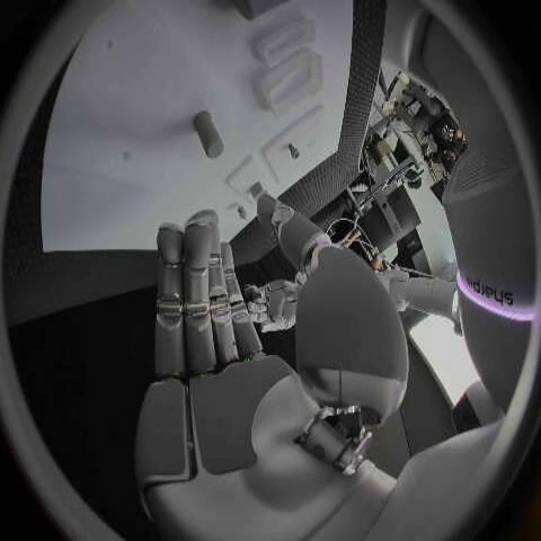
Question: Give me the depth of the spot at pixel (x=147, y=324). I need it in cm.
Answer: 28.9 cm

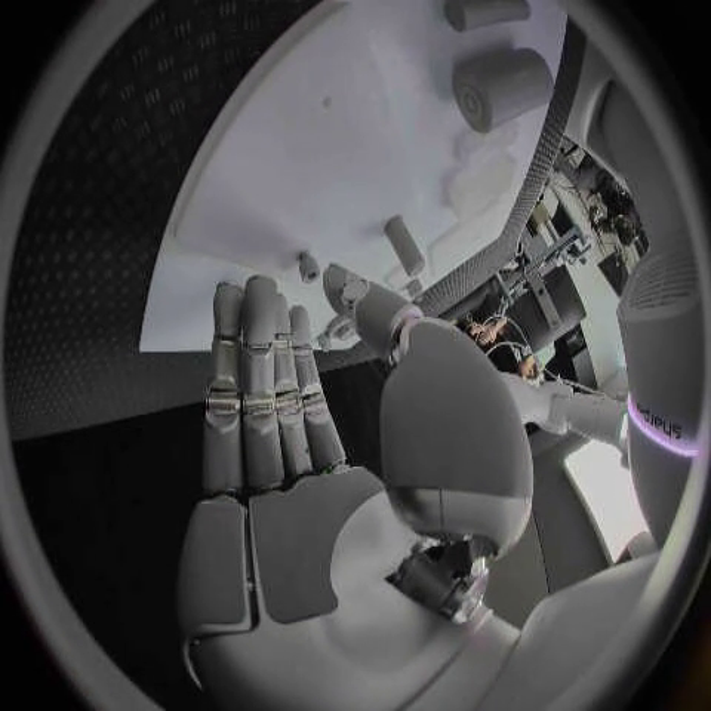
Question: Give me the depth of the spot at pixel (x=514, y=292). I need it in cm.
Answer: 110.5 cm

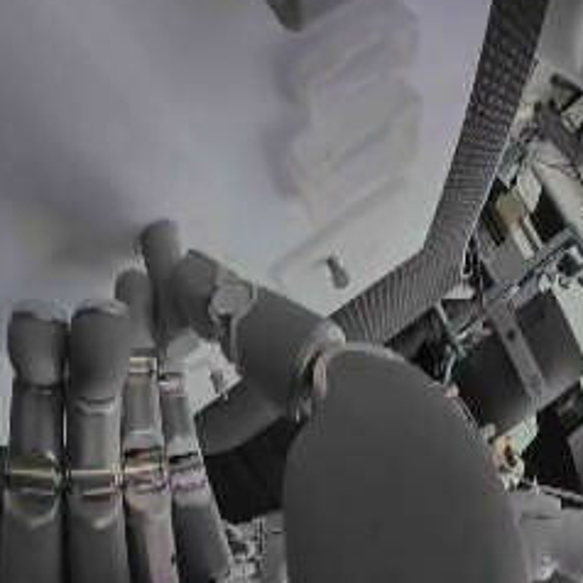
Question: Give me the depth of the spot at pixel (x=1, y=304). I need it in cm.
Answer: 10.2 cm

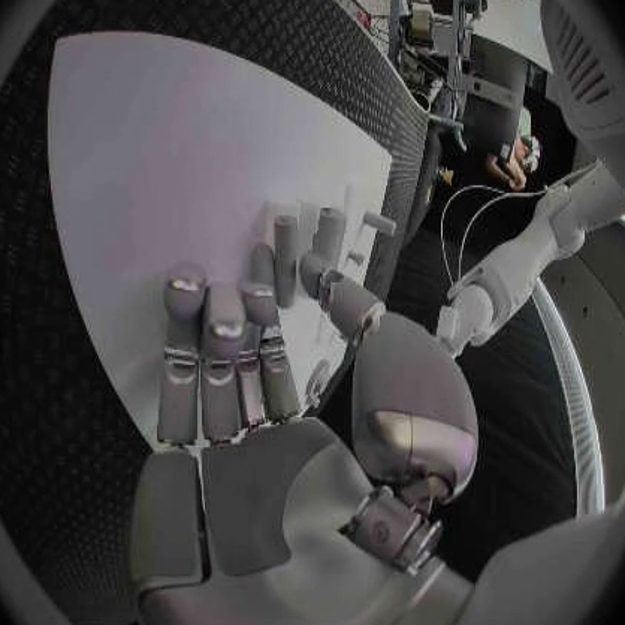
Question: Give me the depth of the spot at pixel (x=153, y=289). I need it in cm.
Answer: 7.9 cm

